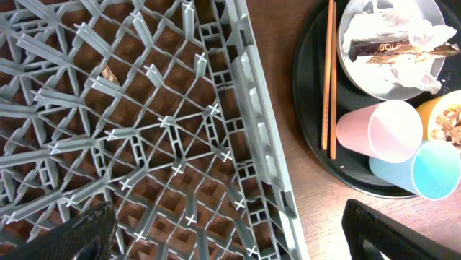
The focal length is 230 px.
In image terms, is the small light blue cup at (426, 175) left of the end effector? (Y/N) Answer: N
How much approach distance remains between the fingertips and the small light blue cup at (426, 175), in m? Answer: roughly 0.189 m
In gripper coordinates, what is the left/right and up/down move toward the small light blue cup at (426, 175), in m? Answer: right 0.270 m, down 0.124 m
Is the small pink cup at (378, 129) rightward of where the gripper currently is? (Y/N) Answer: Y
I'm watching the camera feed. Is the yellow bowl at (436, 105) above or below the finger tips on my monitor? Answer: above
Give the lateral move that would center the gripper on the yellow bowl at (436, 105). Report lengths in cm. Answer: right 30.2 cm
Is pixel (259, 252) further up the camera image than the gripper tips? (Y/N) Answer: N
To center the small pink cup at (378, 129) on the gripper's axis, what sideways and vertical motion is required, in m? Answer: right 0.196 m, down 0.063 m
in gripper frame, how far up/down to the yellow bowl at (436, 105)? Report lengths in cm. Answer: down 4.5 cm
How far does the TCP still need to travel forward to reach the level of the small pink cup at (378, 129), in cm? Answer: roughly 20.8 cm
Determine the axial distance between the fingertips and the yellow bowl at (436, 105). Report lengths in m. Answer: roughly 0.251 m
